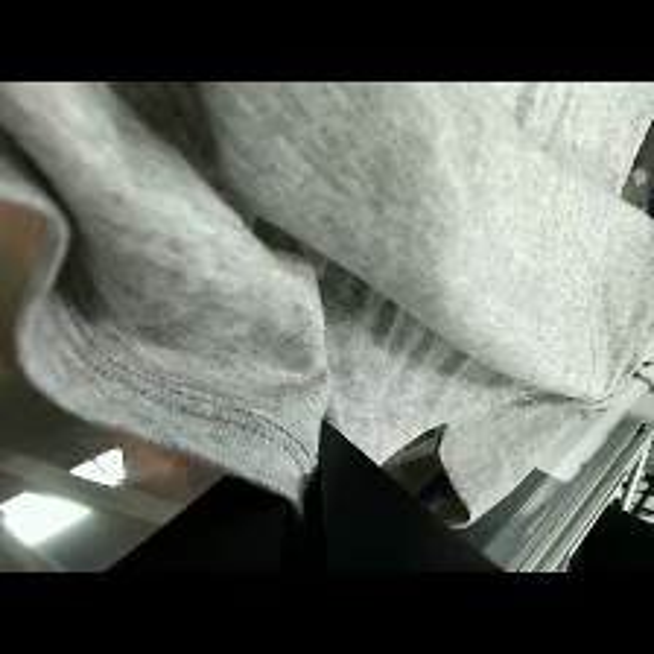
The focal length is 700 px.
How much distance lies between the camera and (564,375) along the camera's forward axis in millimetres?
243

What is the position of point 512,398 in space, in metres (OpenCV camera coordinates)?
(0.087, 0.025, 0.294)

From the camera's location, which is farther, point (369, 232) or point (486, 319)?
point (486, 319)

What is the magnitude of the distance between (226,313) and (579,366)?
0.180 meters

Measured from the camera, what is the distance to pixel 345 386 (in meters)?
0.197

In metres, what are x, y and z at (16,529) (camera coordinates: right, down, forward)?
(-0.056, 0.037, 0.137)

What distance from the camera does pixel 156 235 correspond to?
100mm

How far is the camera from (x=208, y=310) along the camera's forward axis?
112 millimetres

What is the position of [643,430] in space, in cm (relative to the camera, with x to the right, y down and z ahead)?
(34.8, 9.5, 72.0)

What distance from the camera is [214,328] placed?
0.116 meters

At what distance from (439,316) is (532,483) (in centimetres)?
36.1

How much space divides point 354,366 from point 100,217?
11.1 centimetres

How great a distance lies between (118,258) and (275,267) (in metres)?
0.029

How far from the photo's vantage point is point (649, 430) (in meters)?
0.722

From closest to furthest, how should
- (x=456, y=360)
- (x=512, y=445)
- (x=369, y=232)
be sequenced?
(x=369, y=232)
(x=456, y=360)
(x=512, y=445)

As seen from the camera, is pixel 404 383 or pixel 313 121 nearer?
pixel 313 121

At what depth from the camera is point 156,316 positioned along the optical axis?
11.0 centimetres

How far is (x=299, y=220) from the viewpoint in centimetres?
12.2

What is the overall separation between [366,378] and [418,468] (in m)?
0.107

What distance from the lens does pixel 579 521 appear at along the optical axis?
0.585m

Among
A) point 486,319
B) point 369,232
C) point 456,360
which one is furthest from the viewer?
point 456,360

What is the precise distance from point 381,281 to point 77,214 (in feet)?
0.216

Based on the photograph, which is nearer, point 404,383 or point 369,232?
point 369,232
